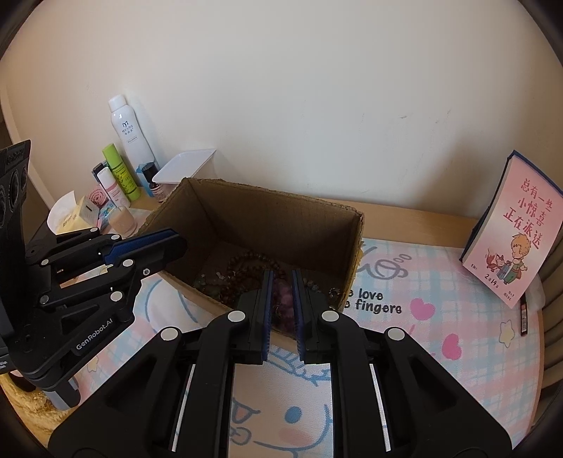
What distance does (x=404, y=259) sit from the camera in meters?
0.23

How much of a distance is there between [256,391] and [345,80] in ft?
1.16

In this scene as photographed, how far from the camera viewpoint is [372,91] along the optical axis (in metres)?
0.21

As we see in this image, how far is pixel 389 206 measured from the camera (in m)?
0.30

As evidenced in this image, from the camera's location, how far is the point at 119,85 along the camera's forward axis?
0.913 feet

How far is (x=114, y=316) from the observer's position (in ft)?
0.25

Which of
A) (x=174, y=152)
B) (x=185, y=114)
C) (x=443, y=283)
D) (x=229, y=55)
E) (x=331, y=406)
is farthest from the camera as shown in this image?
(x=174, y=152)

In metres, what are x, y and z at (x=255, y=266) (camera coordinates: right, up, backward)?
(-0.029, -0.051, -0.249)

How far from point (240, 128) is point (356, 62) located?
195 millimetres

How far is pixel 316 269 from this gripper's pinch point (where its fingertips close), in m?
0.10

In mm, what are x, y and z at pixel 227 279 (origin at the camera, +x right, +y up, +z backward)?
(-62, -66, -242)

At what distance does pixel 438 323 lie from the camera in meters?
0.17

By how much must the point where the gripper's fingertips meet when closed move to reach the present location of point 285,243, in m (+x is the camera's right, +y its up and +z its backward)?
(0.005, 0.016, -0.085)

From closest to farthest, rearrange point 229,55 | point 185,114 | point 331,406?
point 331,406 → point 229,55 → point 185,114

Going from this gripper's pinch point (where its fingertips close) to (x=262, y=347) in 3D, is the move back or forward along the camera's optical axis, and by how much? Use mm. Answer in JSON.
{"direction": "back", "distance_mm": 63}

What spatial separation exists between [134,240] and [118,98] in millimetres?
355

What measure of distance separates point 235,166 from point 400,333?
0.35m

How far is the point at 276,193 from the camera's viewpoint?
0.17m

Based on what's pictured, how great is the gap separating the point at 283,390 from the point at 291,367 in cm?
2.5

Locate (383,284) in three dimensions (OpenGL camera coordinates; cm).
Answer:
(11.7, -7.0, -21.9)

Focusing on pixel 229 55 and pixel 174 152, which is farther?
pixel 174 152

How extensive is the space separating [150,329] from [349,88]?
0.39 metres

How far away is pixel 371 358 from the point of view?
2.47 inches

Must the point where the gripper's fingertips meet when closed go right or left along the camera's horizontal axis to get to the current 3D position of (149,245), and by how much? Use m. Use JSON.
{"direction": "left", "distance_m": 0.086}

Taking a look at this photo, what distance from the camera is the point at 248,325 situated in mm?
76

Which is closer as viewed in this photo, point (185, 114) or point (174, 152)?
point (185, 114)

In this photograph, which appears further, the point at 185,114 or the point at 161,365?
the point at 185,114
